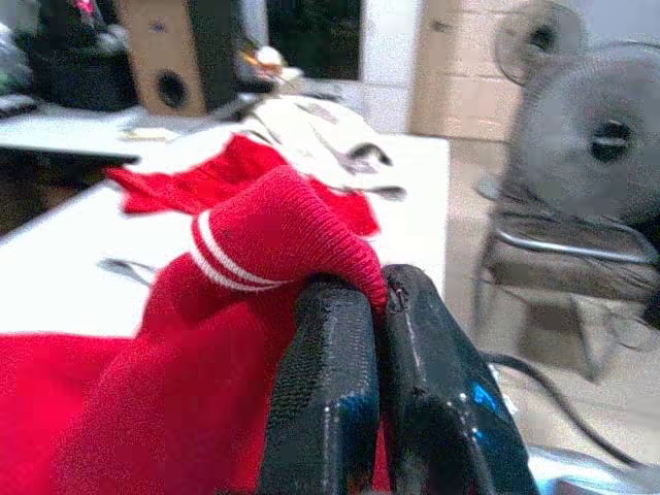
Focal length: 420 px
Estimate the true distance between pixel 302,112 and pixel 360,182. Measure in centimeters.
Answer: I'd say 20.8 cm.
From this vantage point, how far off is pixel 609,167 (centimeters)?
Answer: Somewhere near 105.5 cm.
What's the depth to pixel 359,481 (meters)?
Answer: Close to 0.060 m.
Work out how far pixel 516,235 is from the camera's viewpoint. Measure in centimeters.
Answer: 122.2 cm or so.
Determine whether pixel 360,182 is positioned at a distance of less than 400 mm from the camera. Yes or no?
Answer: no
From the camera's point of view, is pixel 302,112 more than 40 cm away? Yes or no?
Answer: yes
